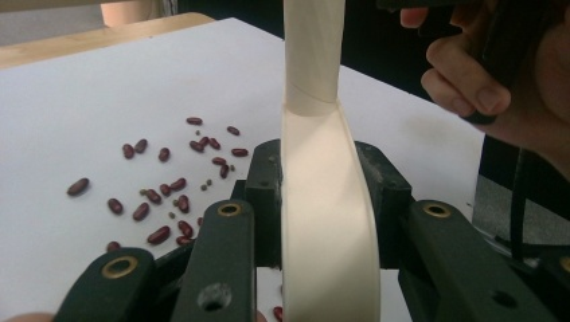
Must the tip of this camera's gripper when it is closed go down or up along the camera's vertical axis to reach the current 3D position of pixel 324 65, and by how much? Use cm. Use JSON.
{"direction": "up", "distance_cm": 3.3}

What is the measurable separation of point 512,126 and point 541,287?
173 mm

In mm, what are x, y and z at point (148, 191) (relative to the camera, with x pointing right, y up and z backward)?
(-111, -24, -236)

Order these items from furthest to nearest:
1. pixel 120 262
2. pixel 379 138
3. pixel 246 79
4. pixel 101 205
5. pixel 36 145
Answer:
1. pixel 246 79
2. pixel 379 138
3. pixel 36 145
4. pixel 101 205
5. pixel 120 262

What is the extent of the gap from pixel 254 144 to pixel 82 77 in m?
0.22

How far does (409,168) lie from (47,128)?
368 millimetres

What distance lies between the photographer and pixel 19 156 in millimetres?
240

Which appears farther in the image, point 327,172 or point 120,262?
point 327,172

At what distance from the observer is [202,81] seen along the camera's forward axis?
385 mm

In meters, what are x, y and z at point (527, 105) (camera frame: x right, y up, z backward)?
(0.153, 0.035, -0.182)

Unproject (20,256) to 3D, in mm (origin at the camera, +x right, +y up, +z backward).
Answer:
(-168, -61, -184)

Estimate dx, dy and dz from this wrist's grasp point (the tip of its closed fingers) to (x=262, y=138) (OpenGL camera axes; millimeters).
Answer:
(-34, 26, -208)

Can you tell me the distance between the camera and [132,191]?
0.24 metres

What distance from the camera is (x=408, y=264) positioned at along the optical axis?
0.253ft

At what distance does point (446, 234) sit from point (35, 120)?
347 mm

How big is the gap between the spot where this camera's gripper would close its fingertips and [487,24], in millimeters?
147

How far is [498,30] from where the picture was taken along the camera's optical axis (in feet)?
0.50

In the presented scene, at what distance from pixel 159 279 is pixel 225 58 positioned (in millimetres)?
430

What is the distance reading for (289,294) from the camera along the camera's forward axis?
0.217 ft

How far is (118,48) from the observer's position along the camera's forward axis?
1.328ft

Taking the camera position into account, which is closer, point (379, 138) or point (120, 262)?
point (120, 262)

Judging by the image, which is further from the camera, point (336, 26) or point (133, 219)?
point (133, 219)

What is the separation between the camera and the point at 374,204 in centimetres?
8.5

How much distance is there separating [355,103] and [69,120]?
0.34m

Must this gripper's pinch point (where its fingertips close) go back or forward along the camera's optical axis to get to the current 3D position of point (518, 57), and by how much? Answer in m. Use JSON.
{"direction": "forward", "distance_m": 0.048}

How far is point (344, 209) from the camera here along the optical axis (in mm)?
75

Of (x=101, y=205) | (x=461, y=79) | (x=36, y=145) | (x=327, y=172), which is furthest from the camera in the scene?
(x=36, y=145)
